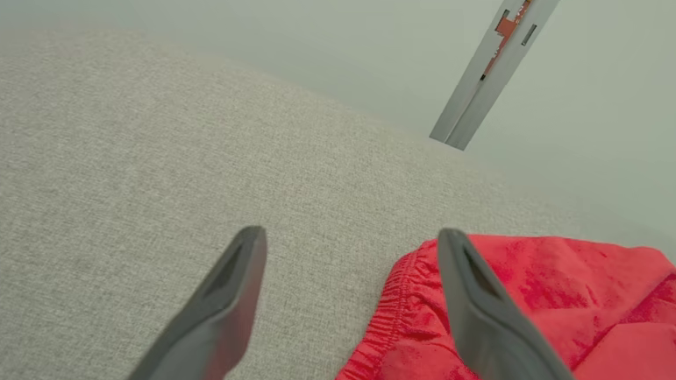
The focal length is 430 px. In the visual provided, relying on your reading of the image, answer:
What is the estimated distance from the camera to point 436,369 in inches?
7.31

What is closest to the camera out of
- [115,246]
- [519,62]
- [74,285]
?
[74,285]

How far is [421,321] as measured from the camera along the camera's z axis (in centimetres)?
21.2

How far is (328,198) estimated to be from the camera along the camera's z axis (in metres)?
0.300

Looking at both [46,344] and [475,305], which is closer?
[475,305]

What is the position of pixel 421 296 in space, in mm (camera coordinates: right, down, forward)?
(44, 56, 222)

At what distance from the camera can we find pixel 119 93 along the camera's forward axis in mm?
321

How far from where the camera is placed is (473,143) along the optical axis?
0.823 metres

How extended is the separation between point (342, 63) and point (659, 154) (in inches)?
24.49

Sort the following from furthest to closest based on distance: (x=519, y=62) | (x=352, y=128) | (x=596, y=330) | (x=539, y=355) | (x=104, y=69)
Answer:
(x=519, y=62)
(x=352, y=128)
(x=104, y=69)
(x=596, y=330)
(x=539, y=355)

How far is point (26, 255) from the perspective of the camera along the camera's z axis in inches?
7.45

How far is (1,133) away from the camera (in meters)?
0.245

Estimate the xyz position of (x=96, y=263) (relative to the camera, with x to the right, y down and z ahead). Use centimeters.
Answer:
(-11.4, 3.5, 19.7)

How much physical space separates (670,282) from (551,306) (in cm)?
11.4

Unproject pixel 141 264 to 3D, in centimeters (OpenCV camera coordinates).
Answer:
(-9.6, 3.7, 20.6)

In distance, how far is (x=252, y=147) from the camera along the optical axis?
1.047ft

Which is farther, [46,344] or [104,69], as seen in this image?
[104,69]

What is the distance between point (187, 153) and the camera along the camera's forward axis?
0.938 feet

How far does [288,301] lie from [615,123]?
793mm

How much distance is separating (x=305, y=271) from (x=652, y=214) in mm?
919

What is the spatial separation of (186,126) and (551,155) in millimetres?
726

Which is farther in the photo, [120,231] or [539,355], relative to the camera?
[120,231]

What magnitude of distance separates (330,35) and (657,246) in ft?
1.850
